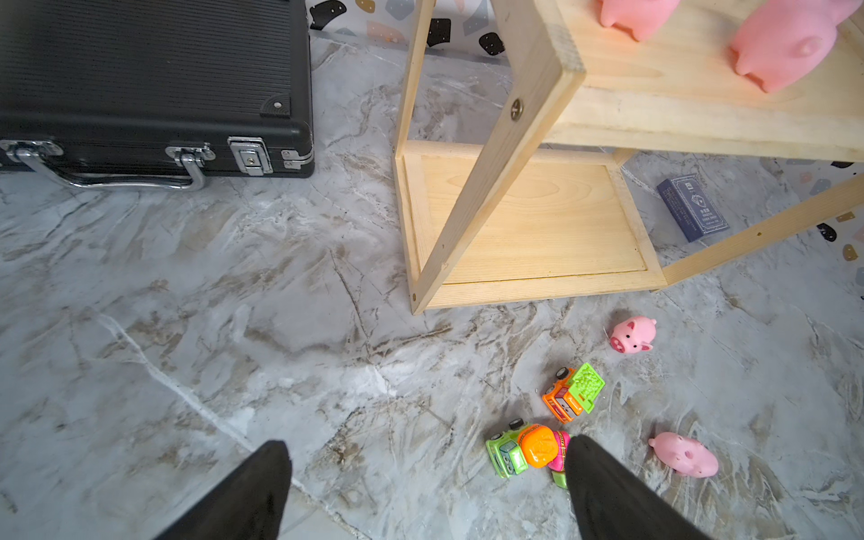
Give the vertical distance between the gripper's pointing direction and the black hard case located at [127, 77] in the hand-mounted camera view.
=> It's 11.5 cm up.
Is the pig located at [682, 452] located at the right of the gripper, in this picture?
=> Yes.
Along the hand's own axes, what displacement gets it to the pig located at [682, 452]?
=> It's 23.6 cm right, 17.0 cm down and 11.9 cm forward.
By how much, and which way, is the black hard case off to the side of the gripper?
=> 23.9 cm left.
